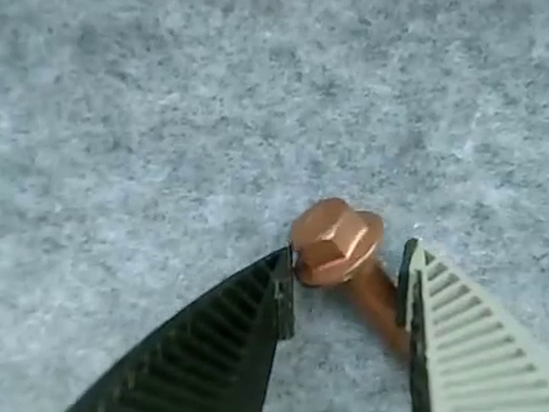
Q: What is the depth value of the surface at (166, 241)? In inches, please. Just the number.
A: 5
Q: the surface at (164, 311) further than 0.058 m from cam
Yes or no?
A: yes
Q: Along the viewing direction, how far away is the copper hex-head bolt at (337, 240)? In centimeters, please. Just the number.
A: 11
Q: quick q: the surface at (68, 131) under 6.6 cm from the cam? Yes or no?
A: no
